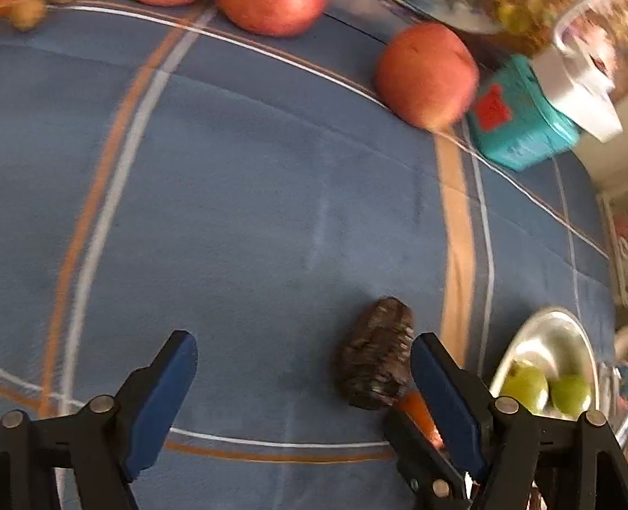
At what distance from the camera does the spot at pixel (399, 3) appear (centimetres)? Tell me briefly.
Roughly 22.1 centimetres.

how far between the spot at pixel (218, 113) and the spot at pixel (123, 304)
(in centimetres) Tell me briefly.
That's roughly 10.8 centimetres.

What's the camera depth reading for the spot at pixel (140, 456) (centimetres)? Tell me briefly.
About 6.2 centimetres.

